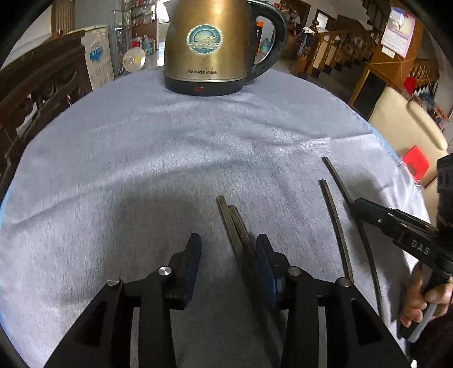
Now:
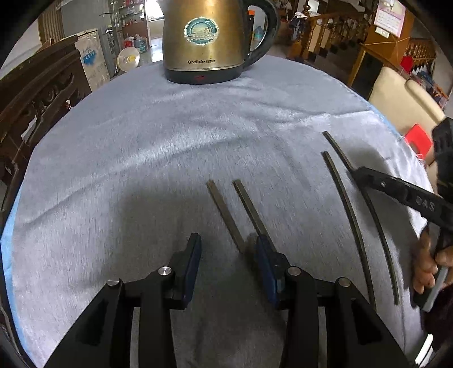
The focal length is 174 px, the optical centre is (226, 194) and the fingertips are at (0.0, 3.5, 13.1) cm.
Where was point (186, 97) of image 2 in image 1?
[182, 109]
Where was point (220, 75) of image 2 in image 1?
[221, 88]
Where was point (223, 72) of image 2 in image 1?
[224, 84]
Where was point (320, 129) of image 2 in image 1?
[319, 154]
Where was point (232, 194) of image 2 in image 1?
[221, 221]
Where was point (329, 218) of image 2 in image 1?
[320, 253]
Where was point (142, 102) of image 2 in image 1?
[137, 111]
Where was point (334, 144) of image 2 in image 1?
[333, 171]
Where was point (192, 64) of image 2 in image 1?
[192, 74]
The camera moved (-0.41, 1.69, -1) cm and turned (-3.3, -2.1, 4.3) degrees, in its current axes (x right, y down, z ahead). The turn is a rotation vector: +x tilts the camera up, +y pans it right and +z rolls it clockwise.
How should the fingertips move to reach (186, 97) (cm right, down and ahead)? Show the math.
Same point in image 1: (182, 109)
Lens distortion: too large to triangulate
Depth by eye ≈ 22.3 cm
Right of the camera ≈ -5.9 cm
Down from the camera ≈ -14.3 cm
Offset = (right, down, depth) - fingertips = (-5.9, -14.3, 22.3) - (0.0, 3.5, 13.1) = (-5.9, -17.8, 9.2) cm
Between the fingers? no
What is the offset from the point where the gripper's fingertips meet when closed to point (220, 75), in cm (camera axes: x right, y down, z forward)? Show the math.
Same point in image 1: (221, 88)
Lens distortion: too large to triangulate
Depth by eye ≈ 24.3 cm
Right of the camera ≈ -0.9 cm
Down from the camera ≈ -20.0 cm
Offset = (right, down, depth) - fingertips = (-0.9, -20.0, 24.3) - (0.0, 3.5, 13.1) = (-0.9, -23.5, 11.2) cm
Between the fingers? no
